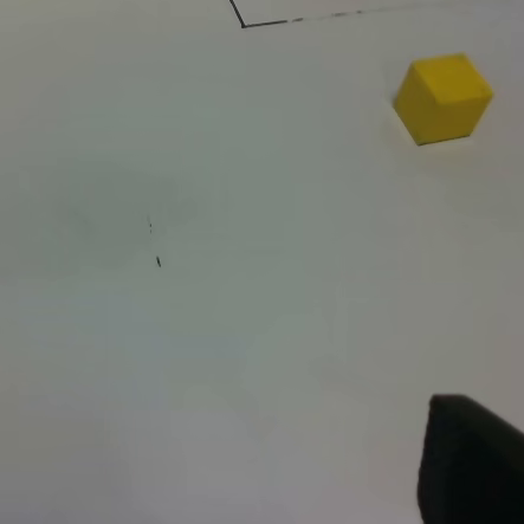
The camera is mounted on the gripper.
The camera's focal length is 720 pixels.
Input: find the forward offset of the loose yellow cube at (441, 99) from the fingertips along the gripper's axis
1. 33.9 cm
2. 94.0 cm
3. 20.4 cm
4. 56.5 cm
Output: 1
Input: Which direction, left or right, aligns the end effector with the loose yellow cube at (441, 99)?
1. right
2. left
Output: 1
